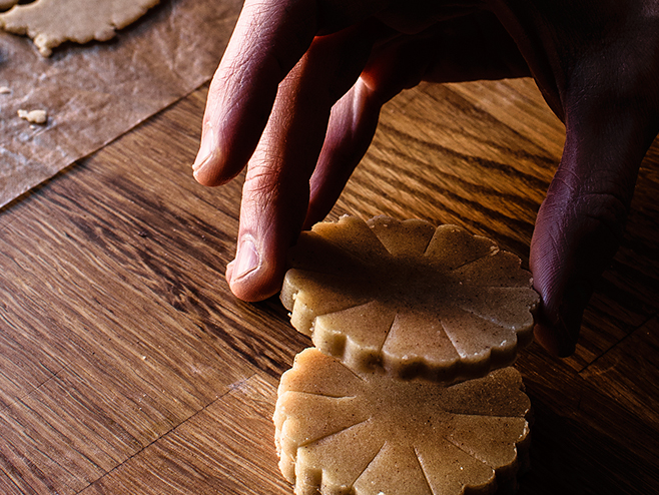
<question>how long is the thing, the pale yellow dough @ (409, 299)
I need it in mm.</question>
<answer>Maybe 62 millimetres.</answer>
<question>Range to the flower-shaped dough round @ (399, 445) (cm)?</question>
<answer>Depth: 39.5 centimetres.</answer>
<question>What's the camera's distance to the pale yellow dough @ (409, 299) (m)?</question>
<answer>Depth: 0.403 metres.</answer>
